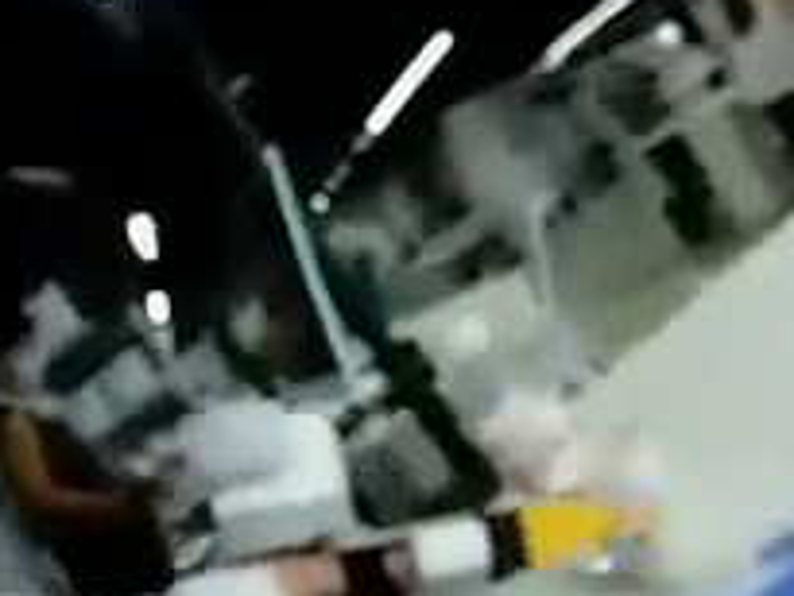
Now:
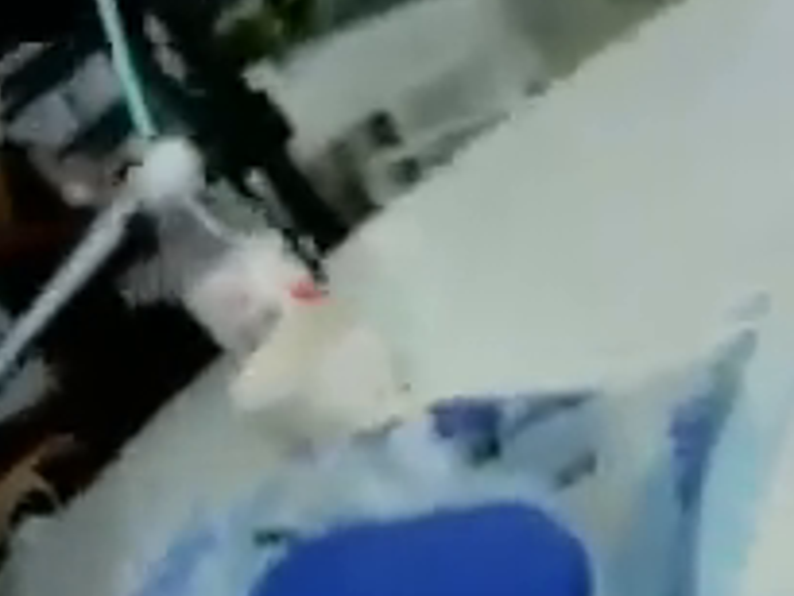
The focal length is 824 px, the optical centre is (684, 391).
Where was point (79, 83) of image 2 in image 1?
[113, 374]
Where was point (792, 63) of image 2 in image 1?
out of view
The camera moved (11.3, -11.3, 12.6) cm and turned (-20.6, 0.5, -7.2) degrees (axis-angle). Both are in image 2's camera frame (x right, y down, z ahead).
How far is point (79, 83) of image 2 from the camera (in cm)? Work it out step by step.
Match in image 1: (113, 374)
Lens distortion: too large to triangulate
Depth ≈ 317.6 cm
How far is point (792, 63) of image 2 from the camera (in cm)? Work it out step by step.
Match in image 1: out of view, so can't triangulate
Depth ≈ 51.5 cm
